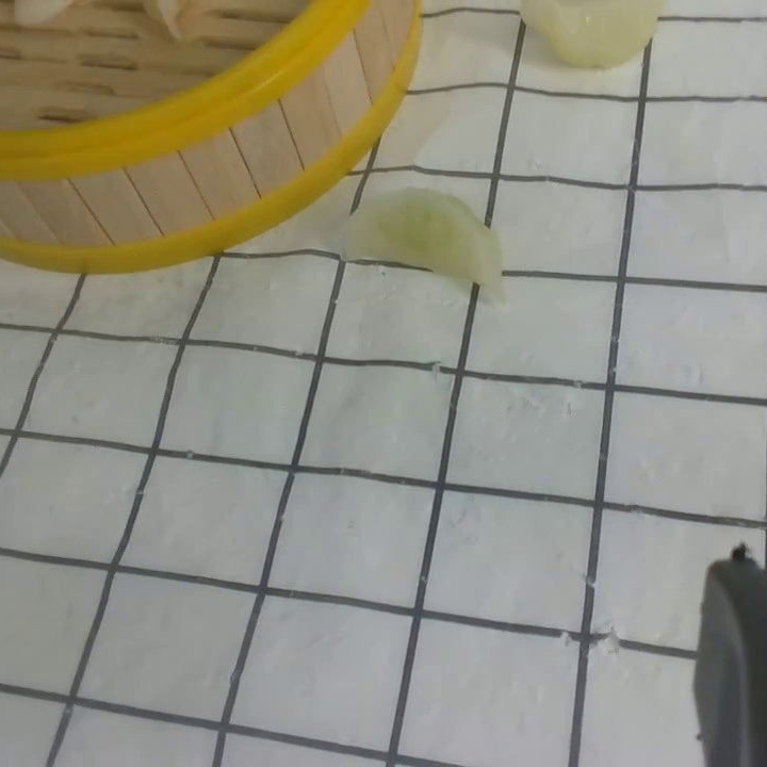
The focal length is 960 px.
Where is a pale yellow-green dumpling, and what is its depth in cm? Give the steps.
Location: (415, 227)
Opposite edges: (353, 214), (501, 256)
Apparent size = √((501 − 353)² + (256 − 214)²) = 154 px
Real size ≈ 5.5 cm
Depth = focal length × real size / apparent size = 960 × 5.5 / 154 = 34.3 cm
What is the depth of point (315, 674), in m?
0.29
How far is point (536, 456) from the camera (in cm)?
30.9
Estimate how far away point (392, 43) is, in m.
0.37
